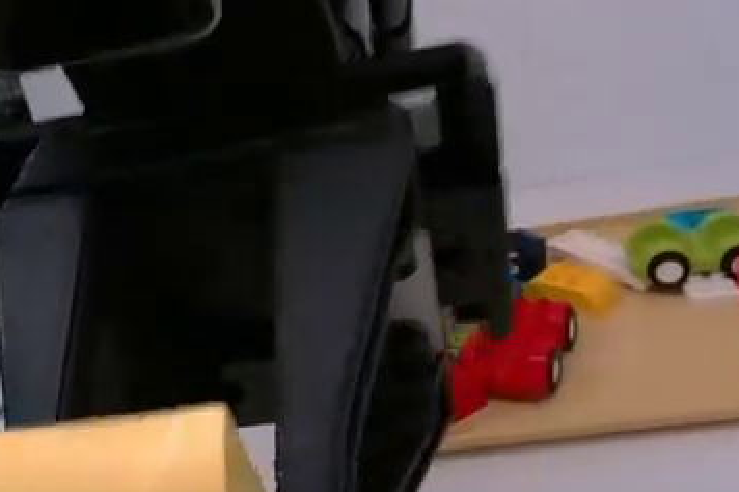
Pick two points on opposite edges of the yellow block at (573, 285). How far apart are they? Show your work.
Real span ~ 5.7 cm
Opposite edges: (535, 276), (616, 295)
Span in pixels = sqrt((616 - 535)**2 + (295 - 276)**2) = 83 px
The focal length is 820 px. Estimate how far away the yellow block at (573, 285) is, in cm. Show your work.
Distance from the camera = focal length * real span / span in pixels = 820 * 5.7 / 83 = 56.3 cm
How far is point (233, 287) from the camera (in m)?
0.149
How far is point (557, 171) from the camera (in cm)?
79.6
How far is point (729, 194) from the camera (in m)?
0.696
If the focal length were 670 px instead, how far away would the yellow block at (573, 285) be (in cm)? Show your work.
Distance from the camera = focal length * real span / span in pixels = 670 * 5.7 / 83 = 46.0 cm
